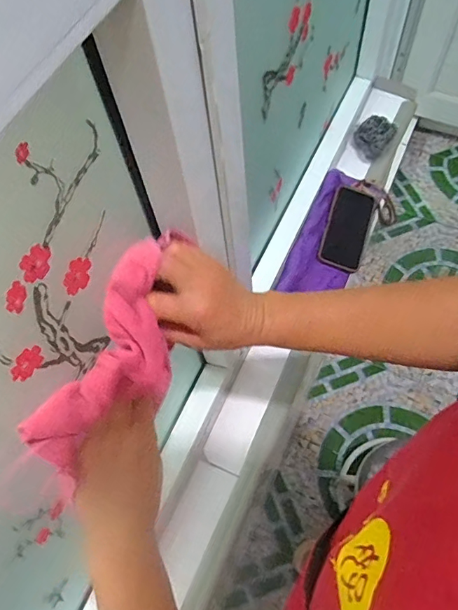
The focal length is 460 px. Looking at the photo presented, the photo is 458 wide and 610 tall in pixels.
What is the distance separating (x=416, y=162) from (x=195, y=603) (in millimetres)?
1788

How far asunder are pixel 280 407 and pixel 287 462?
0.160 metres

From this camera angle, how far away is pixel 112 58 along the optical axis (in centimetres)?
27.5

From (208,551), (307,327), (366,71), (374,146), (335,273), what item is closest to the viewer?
(307,327)

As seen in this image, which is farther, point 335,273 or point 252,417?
point 335,273

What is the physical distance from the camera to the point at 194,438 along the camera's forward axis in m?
0.716

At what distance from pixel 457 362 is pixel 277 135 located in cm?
41.8

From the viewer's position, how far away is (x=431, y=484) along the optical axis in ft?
0.907

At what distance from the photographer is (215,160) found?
38.9 cm

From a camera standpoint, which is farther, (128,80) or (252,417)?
(252,417)

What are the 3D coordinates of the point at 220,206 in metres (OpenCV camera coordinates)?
(-0.008, -0.092, 0.434)

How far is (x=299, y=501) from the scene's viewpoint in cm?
128.4

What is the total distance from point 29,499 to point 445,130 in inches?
80.10

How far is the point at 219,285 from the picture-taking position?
42.6 centimetres

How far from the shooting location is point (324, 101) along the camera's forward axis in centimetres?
88.2

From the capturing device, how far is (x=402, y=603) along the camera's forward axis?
23.3 cm

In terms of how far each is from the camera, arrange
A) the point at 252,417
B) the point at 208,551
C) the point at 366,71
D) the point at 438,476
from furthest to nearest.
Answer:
the point at 366,71 > the point at 208,551 > the point at 252,417 > the point at 438,476

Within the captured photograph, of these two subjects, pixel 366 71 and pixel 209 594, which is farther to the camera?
pixel 366 71

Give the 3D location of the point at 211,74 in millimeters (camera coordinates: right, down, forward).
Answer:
(-12, -160, 323)

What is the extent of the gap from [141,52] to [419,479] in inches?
12.10

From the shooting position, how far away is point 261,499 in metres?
1.283

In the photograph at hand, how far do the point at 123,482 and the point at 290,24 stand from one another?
545 mm

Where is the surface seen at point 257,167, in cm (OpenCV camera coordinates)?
(4.0, -19.3, 65.2)
